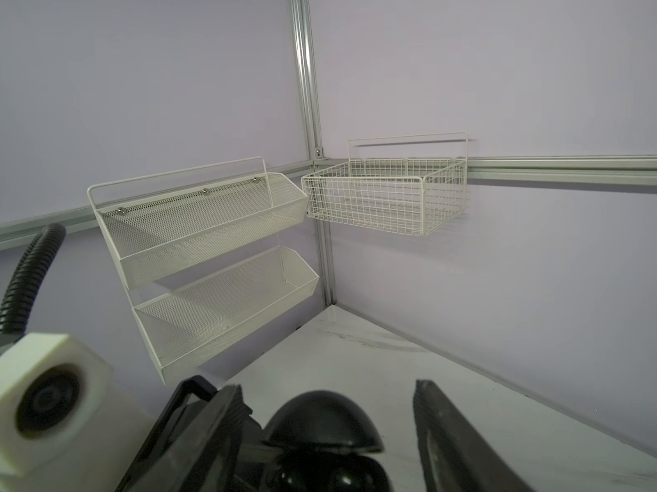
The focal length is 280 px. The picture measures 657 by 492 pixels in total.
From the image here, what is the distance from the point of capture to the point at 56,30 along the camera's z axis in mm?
377

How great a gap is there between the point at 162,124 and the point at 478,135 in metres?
0.546

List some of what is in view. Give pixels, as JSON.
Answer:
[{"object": "open black charging case", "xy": [320, 420]}]

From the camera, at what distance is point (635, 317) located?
396 mm

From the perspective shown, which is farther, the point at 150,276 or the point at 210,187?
the point at 210,187

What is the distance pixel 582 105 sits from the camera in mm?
359

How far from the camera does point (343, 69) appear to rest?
1.968 ft

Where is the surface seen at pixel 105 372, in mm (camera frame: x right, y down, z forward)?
(-88, 46, 109)

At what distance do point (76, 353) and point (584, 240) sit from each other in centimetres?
55.9

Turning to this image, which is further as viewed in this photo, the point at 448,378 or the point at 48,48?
the point at 448,378

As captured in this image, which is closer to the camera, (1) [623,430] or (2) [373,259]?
(1) [623,430]

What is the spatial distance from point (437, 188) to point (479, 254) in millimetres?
140

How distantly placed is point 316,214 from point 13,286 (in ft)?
1.610

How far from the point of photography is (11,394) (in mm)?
79

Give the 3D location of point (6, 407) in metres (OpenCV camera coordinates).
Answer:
(-0.091, 0.043, 0.078)

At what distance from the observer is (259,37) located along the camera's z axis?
1.911 feet

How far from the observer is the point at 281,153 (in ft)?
2.206

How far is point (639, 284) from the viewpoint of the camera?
38.1cm
